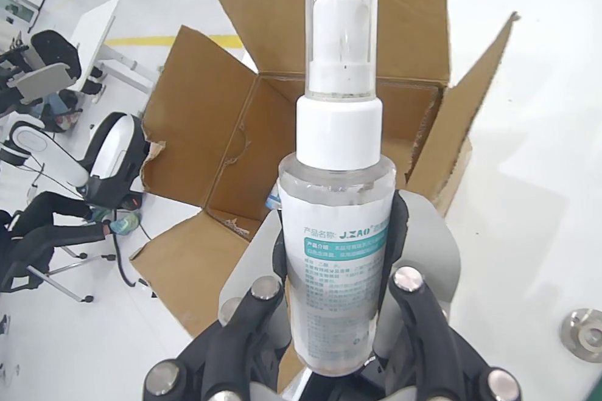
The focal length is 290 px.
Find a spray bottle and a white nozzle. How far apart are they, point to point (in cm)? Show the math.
Spray bottle: at (338, 184), depth ~ 8.7 cm
White nozzle: at (341, 19), depth ~ 7.6 cm
Gap across the image ~ 4.3 cm
Depth gap = 8.7 - 7.6 = 1.1 cm
Total distance = sqrt(gap across the image**2 + depth gap**2) = sqrt(4.3**2 + 1.1**2) = 4.4 cm
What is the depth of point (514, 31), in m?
0.408
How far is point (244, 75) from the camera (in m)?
0.432
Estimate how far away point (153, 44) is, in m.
2.671
